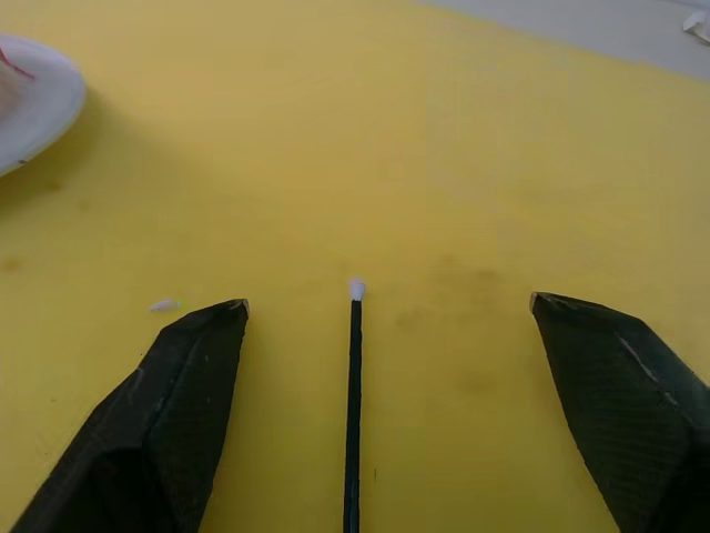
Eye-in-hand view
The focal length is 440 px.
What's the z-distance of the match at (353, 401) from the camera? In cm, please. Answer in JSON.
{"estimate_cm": 9.4}
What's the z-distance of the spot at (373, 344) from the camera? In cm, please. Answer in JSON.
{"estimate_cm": 10.5}
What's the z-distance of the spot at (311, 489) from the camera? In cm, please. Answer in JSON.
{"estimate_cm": 8.2}
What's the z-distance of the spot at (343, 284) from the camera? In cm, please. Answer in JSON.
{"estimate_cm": 11.5}
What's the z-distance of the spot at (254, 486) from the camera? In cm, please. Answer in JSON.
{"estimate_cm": 8.1}
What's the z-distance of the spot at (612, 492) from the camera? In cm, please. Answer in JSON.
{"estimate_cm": 7.0}
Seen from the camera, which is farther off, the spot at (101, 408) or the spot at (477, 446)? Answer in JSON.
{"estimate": "spot at (477, 446)"}
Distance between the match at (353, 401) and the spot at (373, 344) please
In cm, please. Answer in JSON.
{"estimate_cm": 1.6}
